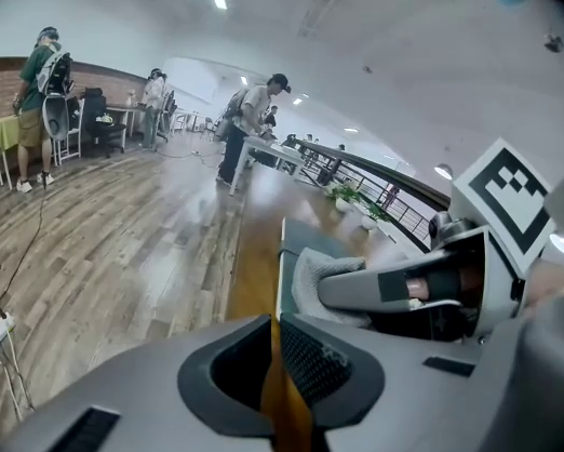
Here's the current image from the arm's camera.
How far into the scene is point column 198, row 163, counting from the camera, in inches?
102.6in.
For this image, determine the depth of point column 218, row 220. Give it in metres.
1.519m.
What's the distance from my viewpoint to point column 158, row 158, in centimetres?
216.7cm.
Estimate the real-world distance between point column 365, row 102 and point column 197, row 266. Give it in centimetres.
462.5cm.
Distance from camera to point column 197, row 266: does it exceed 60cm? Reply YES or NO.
YES.
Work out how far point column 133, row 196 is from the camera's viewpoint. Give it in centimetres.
123.1cm.
